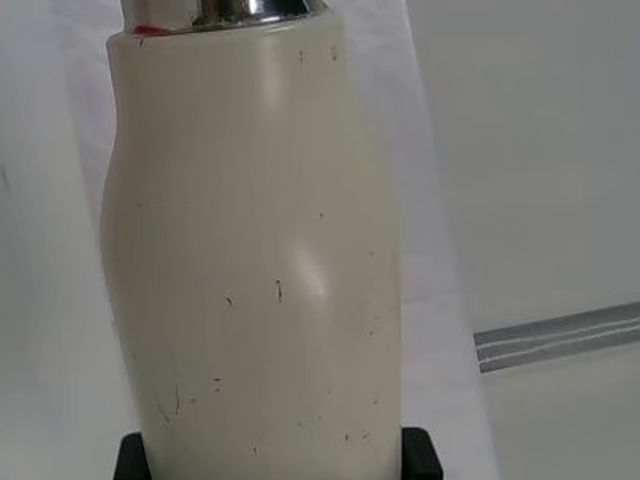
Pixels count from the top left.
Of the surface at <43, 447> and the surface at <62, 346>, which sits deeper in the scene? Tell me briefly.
The surface at <62, 346>, I'd say.
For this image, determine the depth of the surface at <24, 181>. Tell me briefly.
It's about 0.36 metres away.
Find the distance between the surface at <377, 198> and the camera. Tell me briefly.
0.13 metres.
